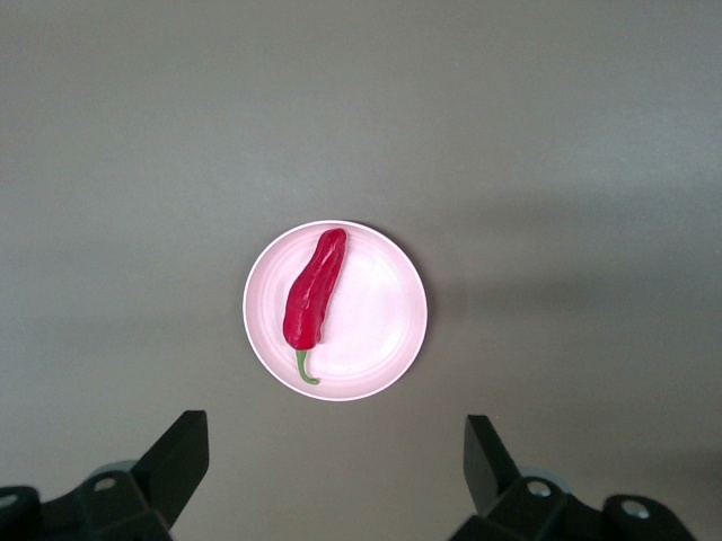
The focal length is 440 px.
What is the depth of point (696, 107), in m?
0.42
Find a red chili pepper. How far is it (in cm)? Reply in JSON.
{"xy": [311, 290], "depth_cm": 44.7}
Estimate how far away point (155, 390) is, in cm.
53.2
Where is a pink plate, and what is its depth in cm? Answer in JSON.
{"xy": [375, 327], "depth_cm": 48.2}
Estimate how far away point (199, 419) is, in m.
0.14
